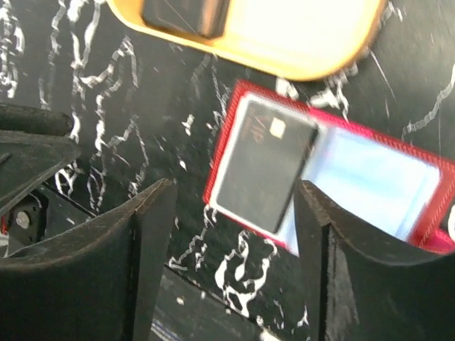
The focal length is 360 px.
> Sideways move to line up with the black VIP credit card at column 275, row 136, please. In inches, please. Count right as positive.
1.0
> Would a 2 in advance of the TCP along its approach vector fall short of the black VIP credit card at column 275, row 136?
yep
